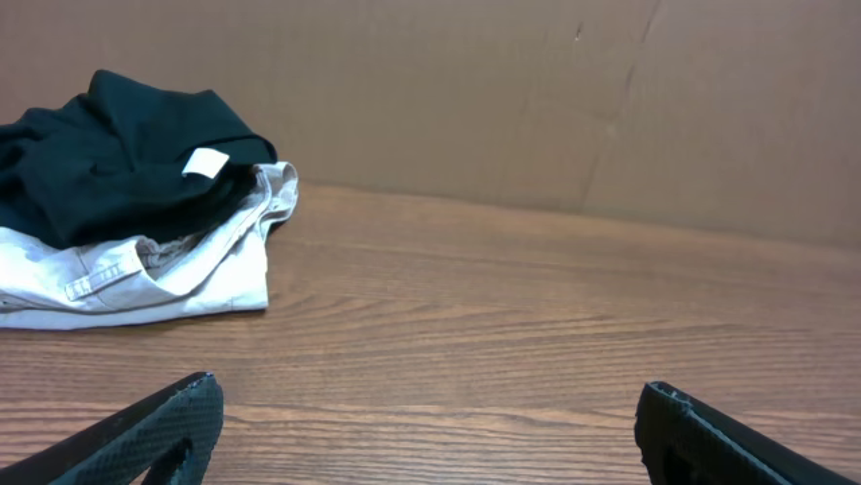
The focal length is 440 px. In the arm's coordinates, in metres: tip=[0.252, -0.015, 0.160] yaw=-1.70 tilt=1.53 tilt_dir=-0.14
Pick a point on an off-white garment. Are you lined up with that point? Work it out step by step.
Off-white garment: at (127, 282)
Where the gripper would land if lowered vertically: below the picture
Offset right in the picture ≈ -0.183 m
Offset up in the picture ≈ 0.176 m
Picture right, in the arm's axes = (cos(yaw), sin(yaw)) = (cos(-1.70), sin(-1.70)) = (-0.129, -0.992)
Picture up, in the arm's axes = (-sin(yaw), cos(yaw)) = (0.992, -0.129)
Move = offset right × picture right + offset up × picture up = -0.183 × (-0.129, -0.992) + 0.176 × (0.992, -0.129) = (0.198, 0.159) m
Target = tip + move = (0.252, -0.015) + (0.198, 0.159) = (0.450, 0.144) m
Length of the move = √(0.198² + 0.159²) = 0.254 m
Lined up (within 0.02 m)? 0.254 ≥ 0.02, so no
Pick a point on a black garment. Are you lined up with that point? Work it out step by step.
Black garment: at (97, 187)
Where the gripper would land if lowered vertically: below the picture
Offset right in the picture ≈ -0.214 m
Offset up in the picture ≈ 0.206 m
Picture right, in the arm's axes = (cos(yaw), sin(yaw)) = (cos(-1.70), sin(-1.70)) = (-0.129, -0.992)
Picture up, in the arm's axes = (-sin(yaw), cos(yaw)) = (0.992, -0.129)
Move = offset right × picture right + offset up × picture up = -0.214 × (-0.129, -0.992) + 0.206 × (0.992, -0.129) = (0.232, 0.186) m
Target = tip + move = (0.252, -0.015) + (0.232, 0.186) = (0.484, 0.171) m
Length of the move = √(0.232² + 0.186²) = 0.297 m
Lined up (within 0.02 m)? 0.297 ≥ 0.02, so no
